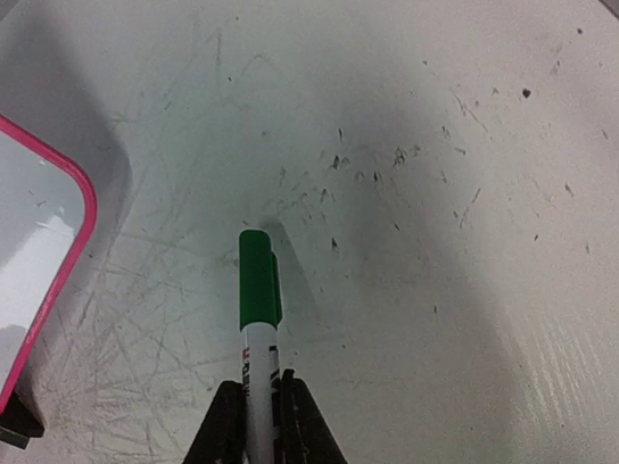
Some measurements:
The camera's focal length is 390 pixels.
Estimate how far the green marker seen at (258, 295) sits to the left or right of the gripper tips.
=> Left by 0.3 cm
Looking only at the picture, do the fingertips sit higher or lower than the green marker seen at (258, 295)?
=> Lower
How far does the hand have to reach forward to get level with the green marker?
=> 2.8 cm
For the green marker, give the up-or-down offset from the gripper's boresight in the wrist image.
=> Up by 1.3 cm
